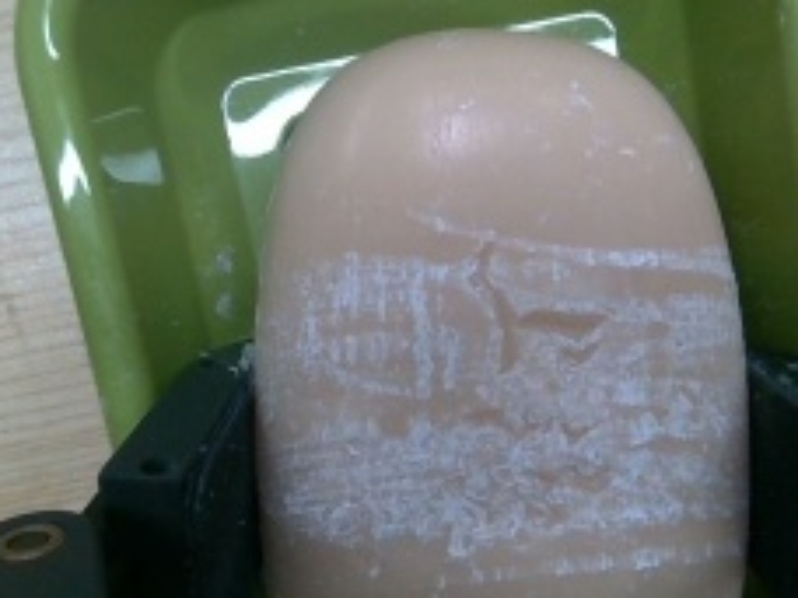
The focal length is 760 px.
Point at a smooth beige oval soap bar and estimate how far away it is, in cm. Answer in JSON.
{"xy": [498, 347], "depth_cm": 7.1}
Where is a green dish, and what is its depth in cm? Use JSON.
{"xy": [180, 57], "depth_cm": 10.9}
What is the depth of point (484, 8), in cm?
11.4
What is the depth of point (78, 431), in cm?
12.8
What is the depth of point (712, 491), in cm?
7.6
